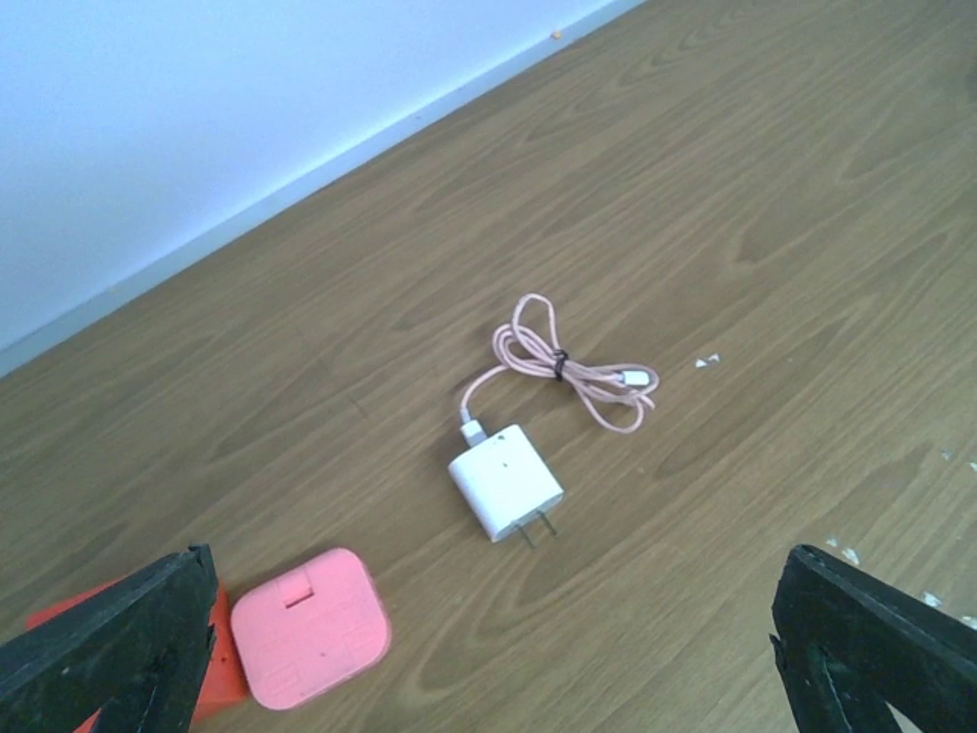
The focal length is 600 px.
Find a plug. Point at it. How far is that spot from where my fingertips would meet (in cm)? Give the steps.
Where the fingertips would meet: pixel (490, 587), depth ≈ 9.5 cm
Plug: pixel (510, 489), depth ≈ 29.0 cm
Forward = object depth − fingertip depth = 29.0 − 9.5 = 19.5 cm
Right of the fingertips ≈ 1.1 cm
Down from the fingertips ≈ 2.2 cm
Distance = √(forward² + right² + down²) = √(19.5² + 1.1² + 2.2²) = 19.7 cm
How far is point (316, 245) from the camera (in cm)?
39.1
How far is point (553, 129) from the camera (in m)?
0.434
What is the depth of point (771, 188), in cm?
40.6
